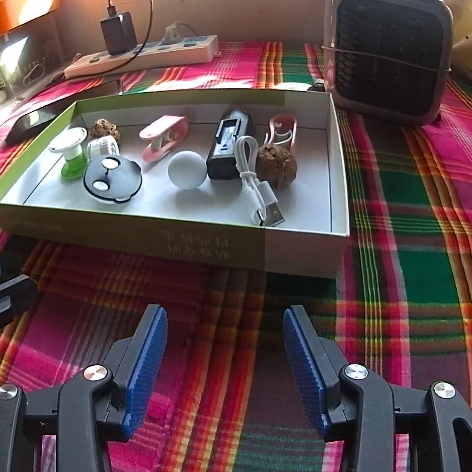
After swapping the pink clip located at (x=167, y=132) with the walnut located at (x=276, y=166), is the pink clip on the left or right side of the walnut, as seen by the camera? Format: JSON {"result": "right"}
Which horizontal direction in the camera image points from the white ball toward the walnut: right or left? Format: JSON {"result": "right"}
